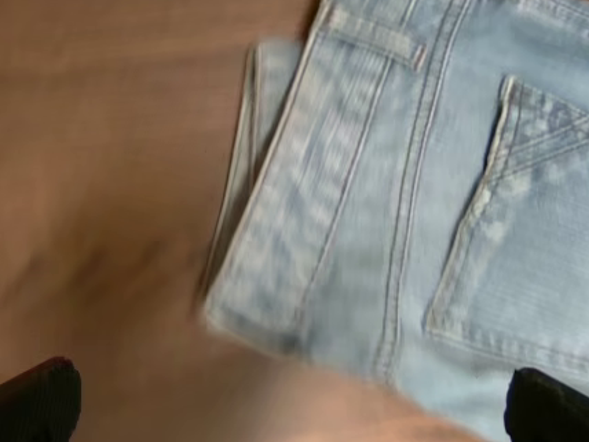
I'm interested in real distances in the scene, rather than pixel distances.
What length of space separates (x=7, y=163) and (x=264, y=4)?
15.3cm

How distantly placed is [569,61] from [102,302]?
0.947ft

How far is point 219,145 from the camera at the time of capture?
233 millimetres

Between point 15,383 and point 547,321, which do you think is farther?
point 547,321

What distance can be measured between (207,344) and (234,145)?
0.10 m

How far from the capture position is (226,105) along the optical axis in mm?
233

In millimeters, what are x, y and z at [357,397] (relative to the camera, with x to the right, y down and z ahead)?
(34, 97, 244)

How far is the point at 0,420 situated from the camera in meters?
0.07

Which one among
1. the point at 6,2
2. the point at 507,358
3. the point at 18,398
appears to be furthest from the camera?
the point at 507,358

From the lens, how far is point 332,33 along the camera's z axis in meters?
0.24

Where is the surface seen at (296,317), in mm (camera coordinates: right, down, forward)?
(1, 52, 239)

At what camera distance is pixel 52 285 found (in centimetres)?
22.4

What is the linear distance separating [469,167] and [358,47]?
90 millimetres

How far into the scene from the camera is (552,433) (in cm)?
7.8

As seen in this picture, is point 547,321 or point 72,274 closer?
point 72,274

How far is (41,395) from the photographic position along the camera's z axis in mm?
82

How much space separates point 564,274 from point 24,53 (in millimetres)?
311

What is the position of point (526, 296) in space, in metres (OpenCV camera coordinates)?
(0.132, 0.043, 0.252)

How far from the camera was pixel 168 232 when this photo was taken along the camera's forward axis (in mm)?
230

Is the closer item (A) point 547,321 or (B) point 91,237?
(B) point 91,237

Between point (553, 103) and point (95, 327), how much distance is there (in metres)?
0.28

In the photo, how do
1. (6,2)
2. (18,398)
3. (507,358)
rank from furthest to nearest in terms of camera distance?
(507,358) → (6,2) → (18,398)

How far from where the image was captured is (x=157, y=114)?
22.9 cm
